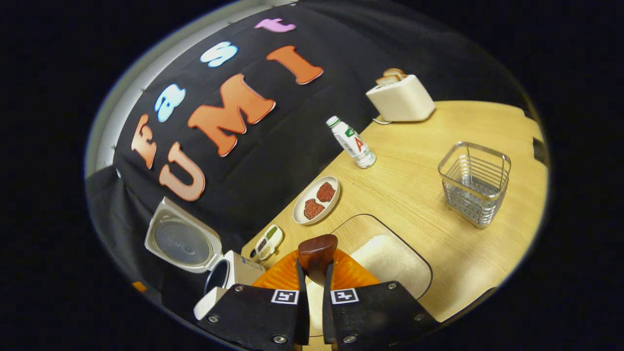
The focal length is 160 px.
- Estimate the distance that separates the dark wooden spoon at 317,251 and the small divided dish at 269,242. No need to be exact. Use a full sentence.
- The distance from the dark wooden spoon at 317,251 to the small divided dish at 269,242 is 0.51 m.
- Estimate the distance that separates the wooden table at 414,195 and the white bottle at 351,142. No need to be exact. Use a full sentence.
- The distance from the wooden table at 414,195 to the white bottle at 351,142 is 0.23 m.
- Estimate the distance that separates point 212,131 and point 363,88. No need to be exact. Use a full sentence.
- The distance from point 212,131 to point 363,88 is 0.80 m.
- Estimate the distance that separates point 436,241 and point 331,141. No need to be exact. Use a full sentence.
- The distance from point 436,241 to point 331,141 is 0.67 m.
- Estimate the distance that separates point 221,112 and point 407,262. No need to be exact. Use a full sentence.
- The distance from point 221,112 to point 407,262 is 0.86 m.
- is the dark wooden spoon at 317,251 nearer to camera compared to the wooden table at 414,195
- Yes.
